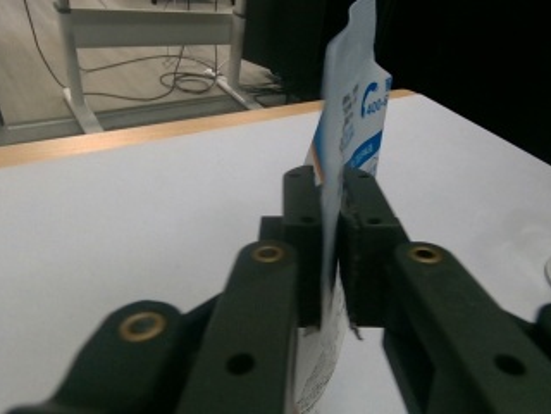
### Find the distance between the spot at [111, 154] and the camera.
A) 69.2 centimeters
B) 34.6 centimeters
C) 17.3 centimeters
B

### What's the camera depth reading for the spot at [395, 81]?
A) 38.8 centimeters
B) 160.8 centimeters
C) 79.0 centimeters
B

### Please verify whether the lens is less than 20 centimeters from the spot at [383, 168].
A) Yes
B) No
B

